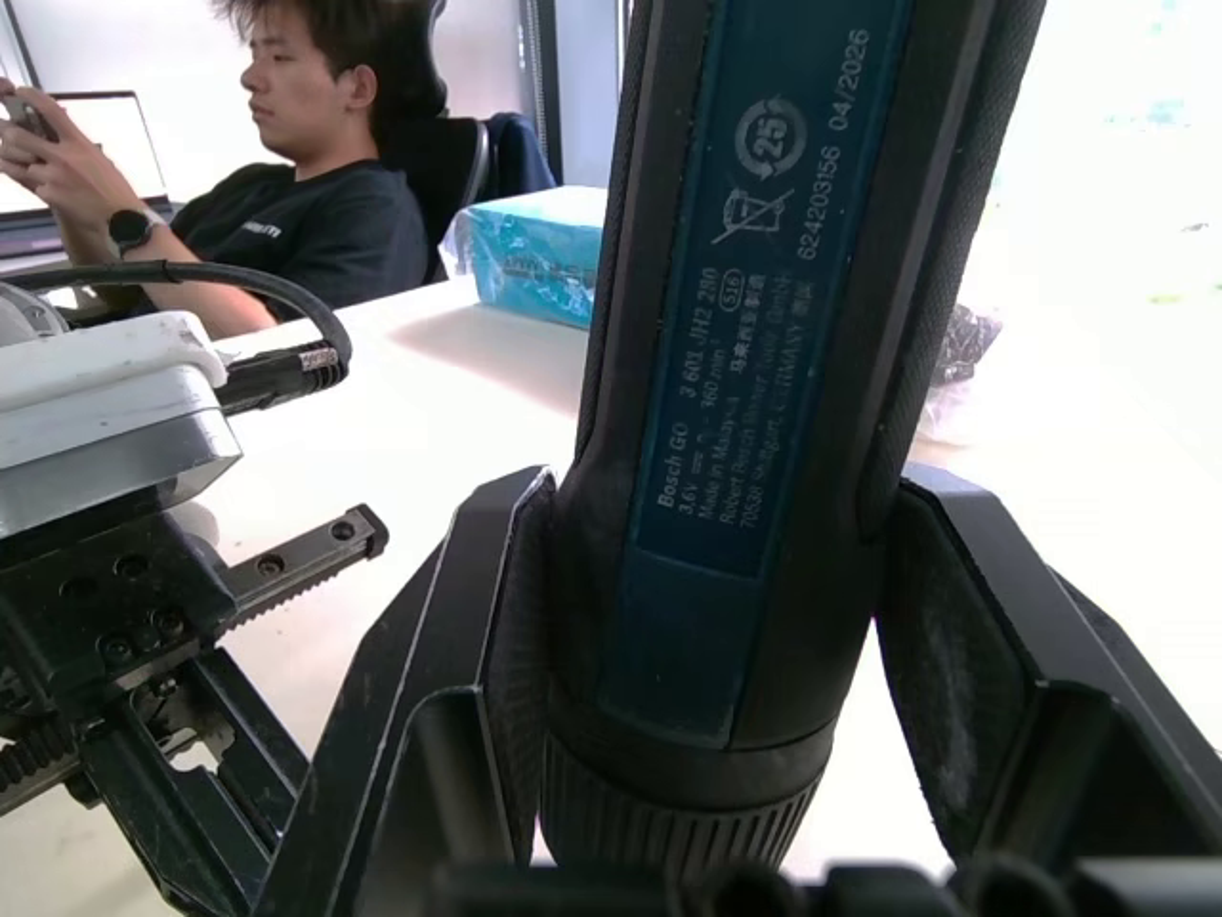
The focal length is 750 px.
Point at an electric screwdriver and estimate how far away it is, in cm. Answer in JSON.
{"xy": [808, 148], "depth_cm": 6.1}
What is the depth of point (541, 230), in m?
0.607
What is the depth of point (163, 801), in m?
0.129
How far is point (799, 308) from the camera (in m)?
0.064
